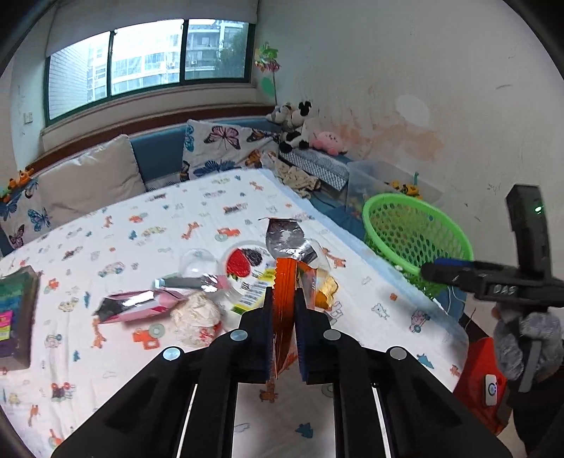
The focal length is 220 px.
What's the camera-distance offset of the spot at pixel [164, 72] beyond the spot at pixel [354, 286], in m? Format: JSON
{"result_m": 0.97}

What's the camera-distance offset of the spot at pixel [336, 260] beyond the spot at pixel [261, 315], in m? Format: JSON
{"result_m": 0.25}

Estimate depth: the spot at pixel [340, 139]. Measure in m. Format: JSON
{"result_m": 1.21}

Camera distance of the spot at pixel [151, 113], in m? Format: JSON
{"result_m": 1.32}

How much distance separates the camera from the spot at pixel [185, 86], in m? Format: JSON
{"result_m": 1.38}

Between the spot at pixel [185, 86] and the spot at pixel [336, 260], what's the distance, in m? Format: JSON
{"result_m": 1.93}

